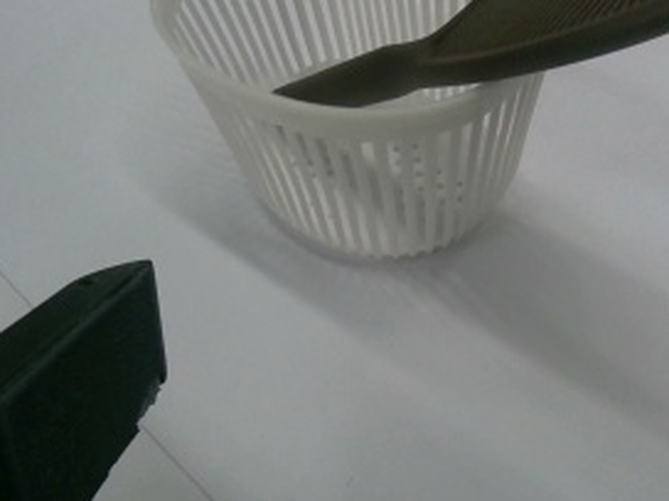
> Work out how far the point at 633,340 is from the camera's viewpoint. Measure in millimetres.
190
> How far from the camera would you say the point at 35,212 is (millimetres)?
275
> Give the depth of the basket seen at 372,168 relative to the camera. Measure in millimetres.
169
